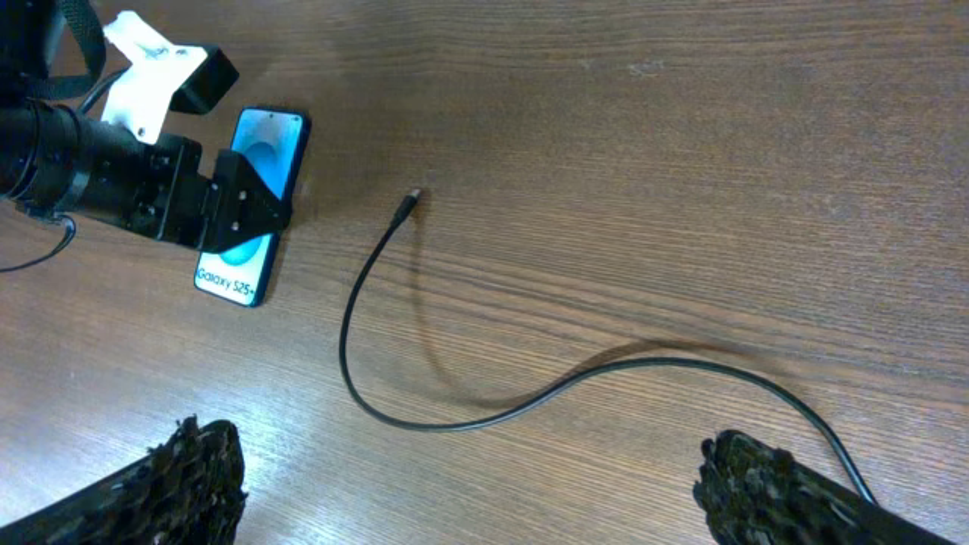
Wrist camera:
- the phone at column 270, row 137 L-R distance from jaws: Left 17.4 cm.
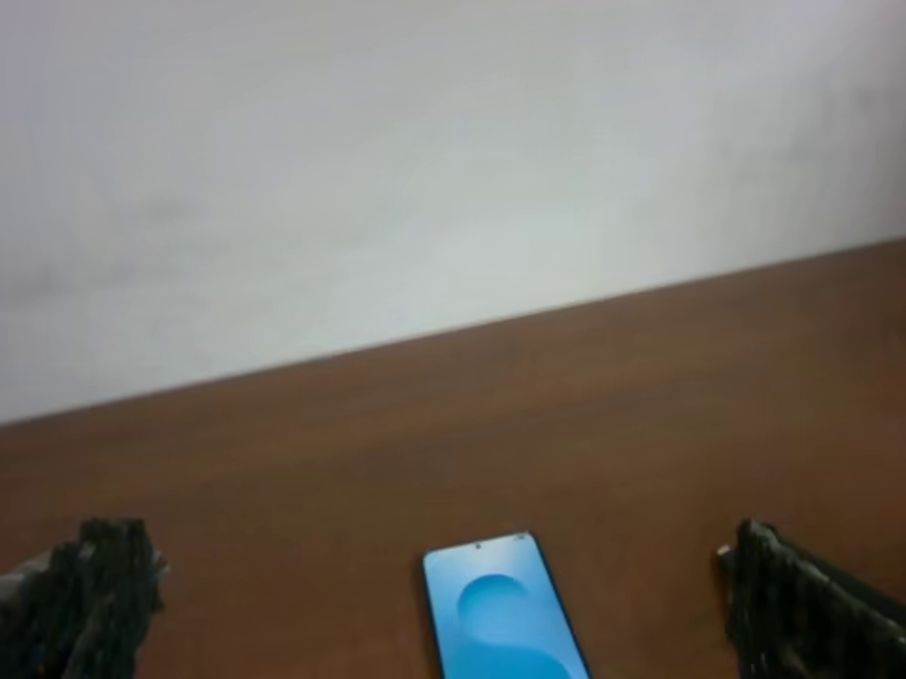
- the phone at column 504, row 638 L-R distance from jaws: Right 2.8 cm.
